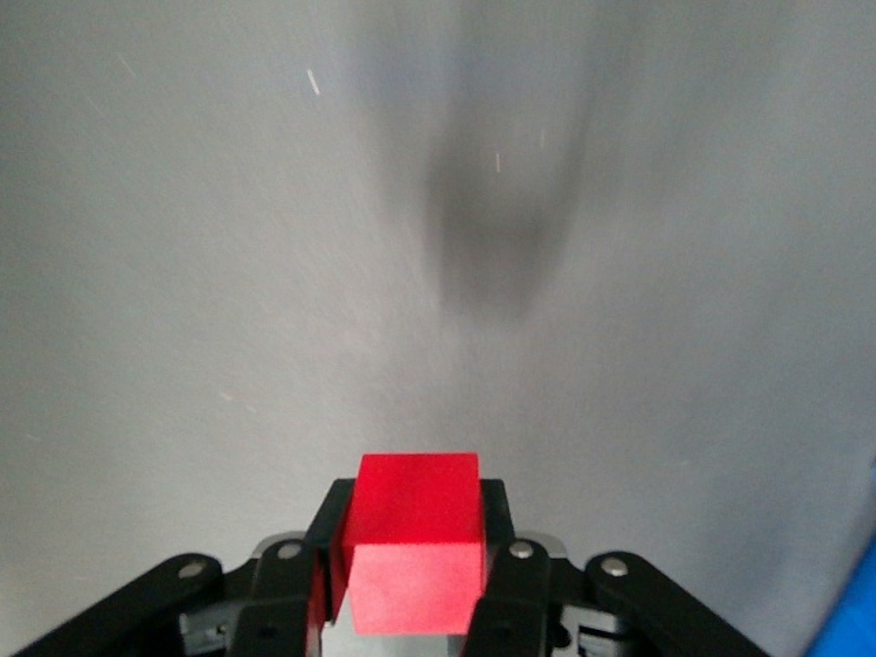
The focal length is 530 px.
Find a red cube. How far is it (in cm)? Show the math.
Position in the image: (412, 544)
Opposite edges: (342, 544), (485, 544)
Span in the image = 485 − 342 = 143 px
Real span ≈ 3.4 cm
Distance from the camera = focal length × real span ÷ span in the image = 530 × 3.4 ÷ 143 = 12.6 cm
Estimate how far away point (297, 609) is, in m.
0.09
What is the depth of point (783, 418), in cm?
24.2
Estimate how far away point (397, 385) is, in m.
0.24
